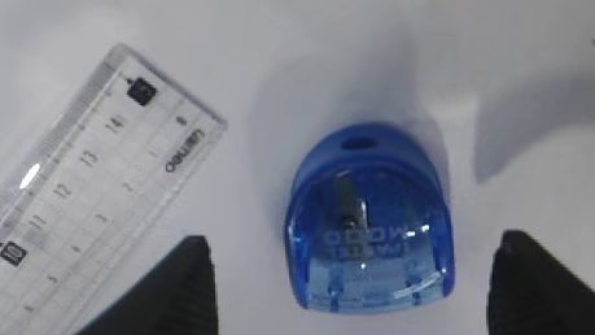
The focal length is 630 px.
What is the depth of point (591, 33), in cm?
13.8
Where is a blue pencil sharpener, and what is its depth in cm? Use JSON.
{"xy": [368, 234], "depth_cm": 13.4}
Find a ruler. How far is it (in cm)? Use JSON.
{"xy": [95, 185], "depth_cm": 15.0}
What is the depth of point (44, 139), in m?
0.146
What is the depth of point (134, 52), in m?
0.140
